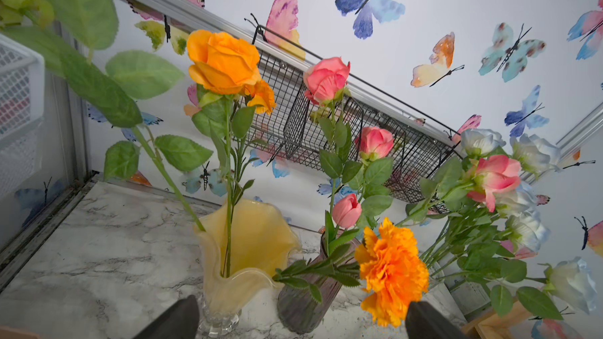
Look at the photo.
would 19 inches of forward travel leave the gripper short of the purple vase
no
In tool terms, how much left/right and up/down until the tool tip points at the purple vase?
0.0 inches to the right and 12.5 inches down should do it.
